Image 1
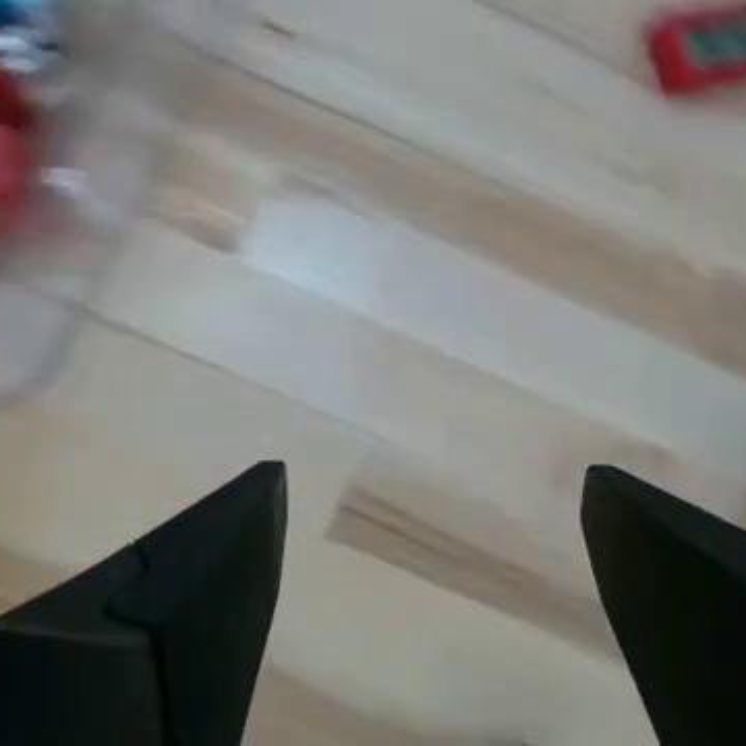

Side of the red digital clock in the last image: right.
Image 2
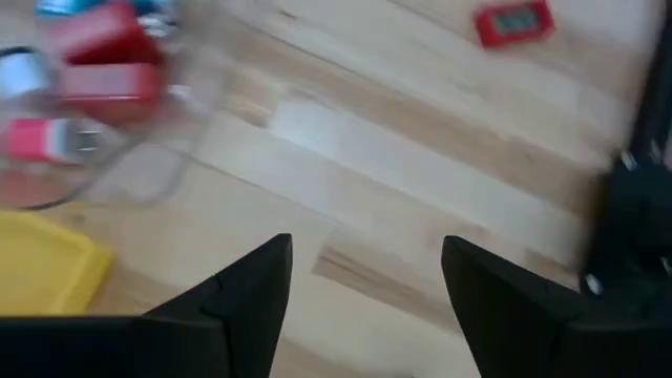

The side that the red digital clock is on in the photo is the right.
